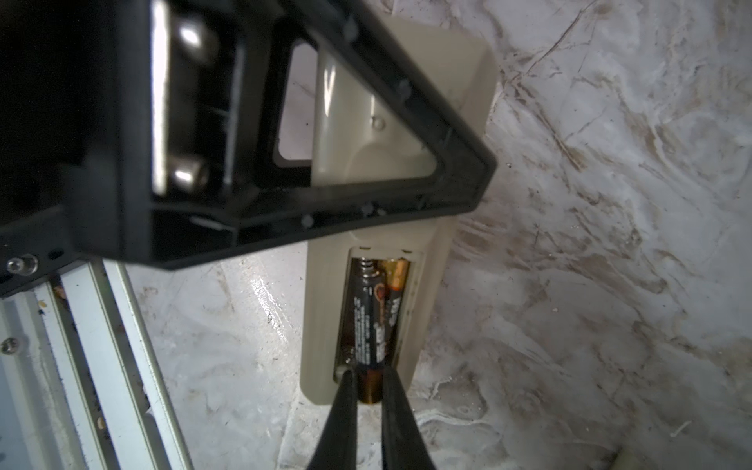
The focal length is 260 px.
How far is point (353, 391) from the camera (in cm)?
8.1
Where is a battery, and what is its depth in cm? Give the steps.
Location: (369, 279)
Opposite edges: (365, 258), (374, 403)
Apparent size = sqrt((374 - 365)^2 + (403 - 258)^2) = 145 px
Physical size ≈ 5.0 cm
Distance = focal length * physical size / apparent size = 260 * 5.0 / 145 = 9.0 cm
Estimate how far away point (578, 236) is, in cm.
19.4
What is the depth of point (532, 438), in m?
0.179
